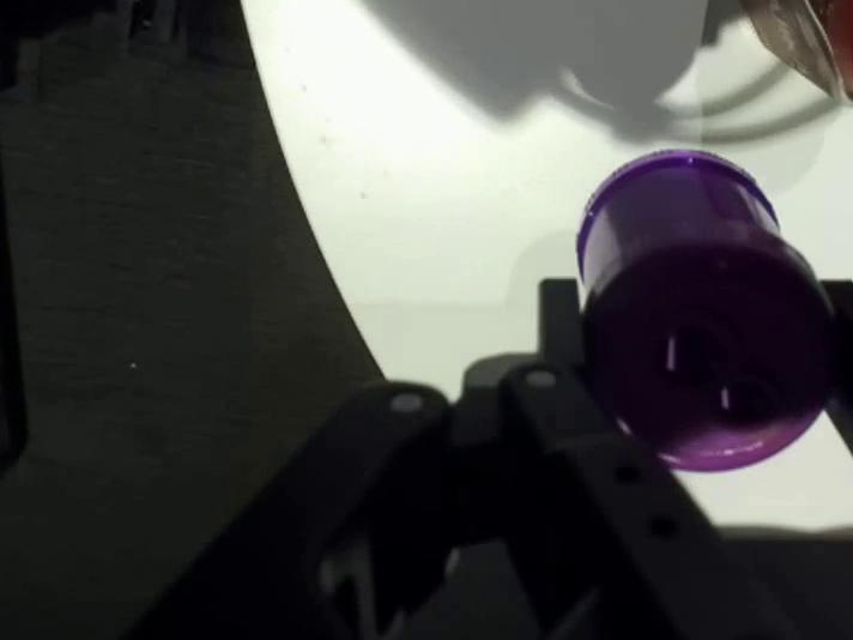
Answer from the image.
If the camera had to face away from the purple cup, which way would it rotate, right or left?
Left
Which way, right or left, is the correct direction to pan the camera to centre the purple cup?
Right
